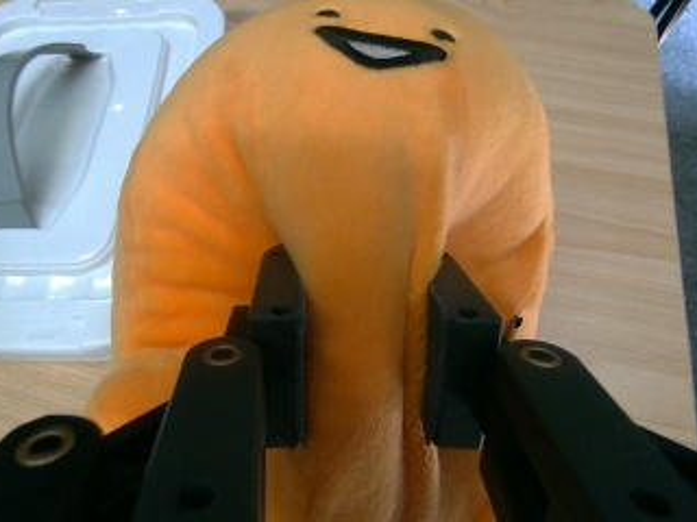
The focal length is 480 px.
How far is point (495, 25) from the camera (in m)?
0.29
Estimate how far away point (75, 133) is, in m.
0.25
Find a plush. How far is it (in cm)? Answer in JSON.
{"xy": [343, 142], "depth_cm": 8.8}
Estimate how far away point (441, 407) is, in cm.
8.0
